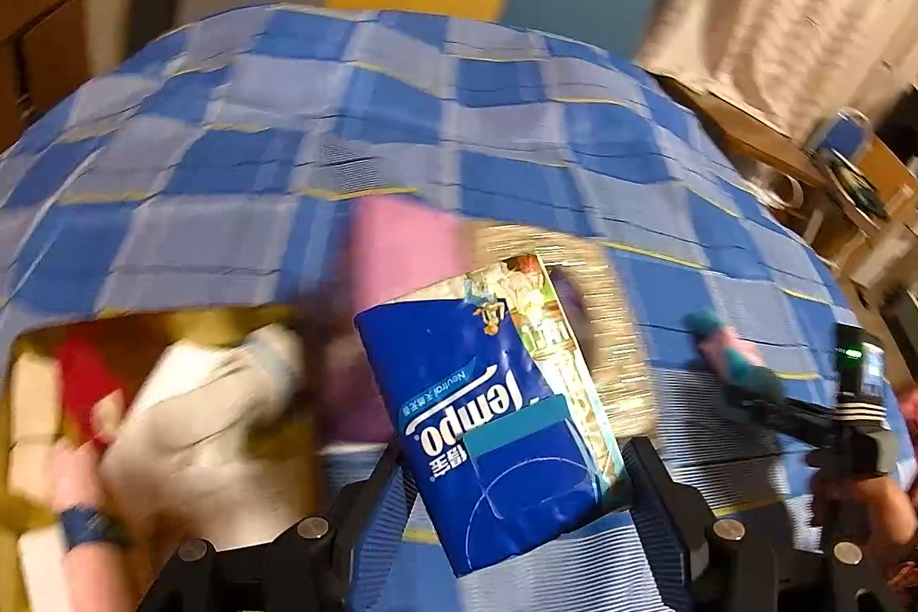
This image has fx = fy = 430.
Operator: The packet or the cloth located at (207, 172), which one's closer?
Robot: the packet
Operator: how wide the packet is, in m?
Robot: ~0.051m
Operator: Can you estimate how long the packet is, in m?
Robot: ~0.072m
